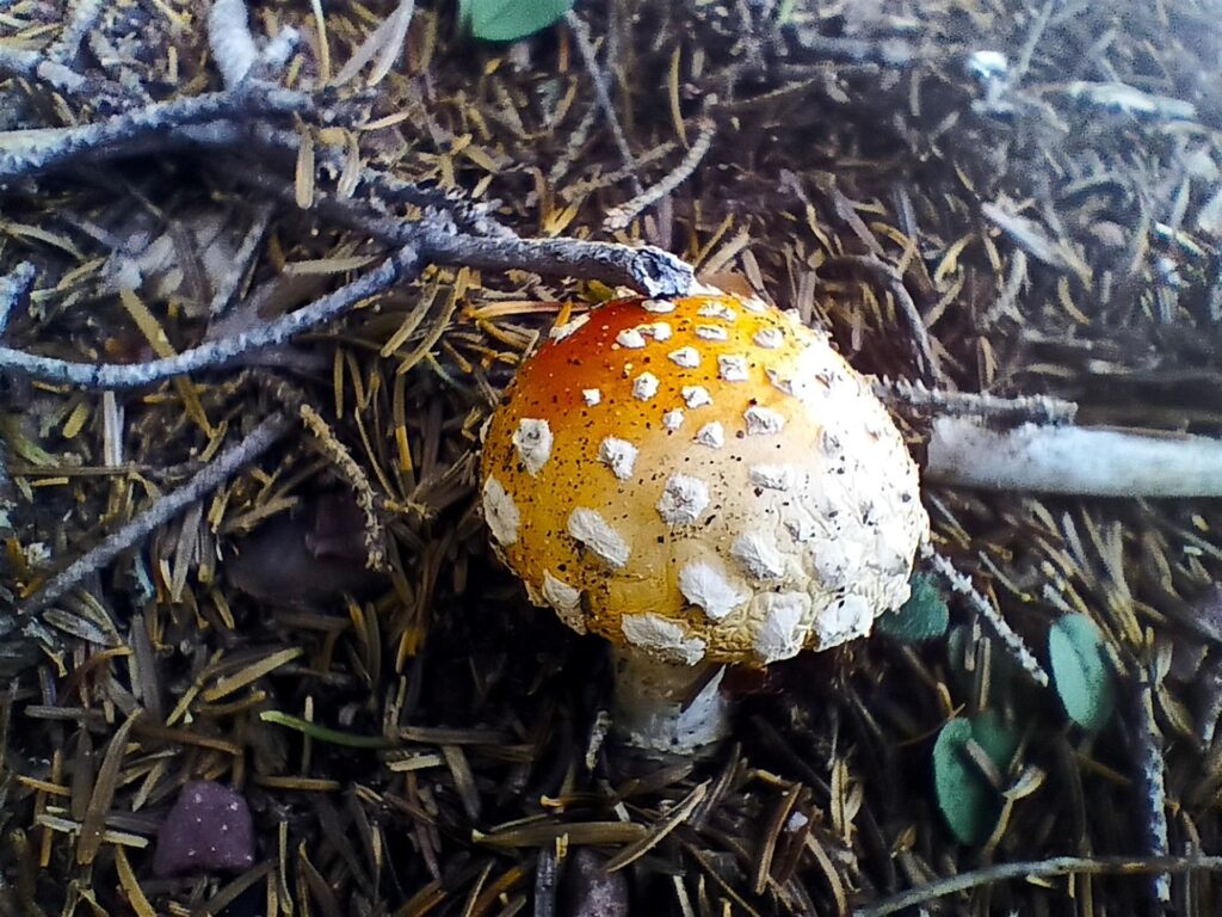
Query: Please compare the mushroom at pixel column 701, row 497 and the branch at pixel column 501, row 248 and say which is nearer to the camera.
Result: mushroom
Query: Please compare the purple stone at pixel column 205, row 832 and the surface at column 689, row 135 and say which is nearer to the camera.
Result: purple stone at pixel column 205, row 832
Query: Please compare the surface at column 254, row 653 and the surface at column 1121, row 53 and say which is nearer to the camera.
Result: surface at column 254, row 653
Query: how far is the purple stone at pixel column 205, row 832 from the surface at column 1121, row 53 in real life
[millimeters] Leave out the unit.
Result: 228
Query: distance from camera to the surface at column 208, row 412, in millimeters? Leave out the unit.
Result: 231
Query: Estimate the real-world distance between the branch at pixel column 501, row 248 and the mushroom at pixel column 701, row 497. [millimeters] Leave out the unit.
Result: 59
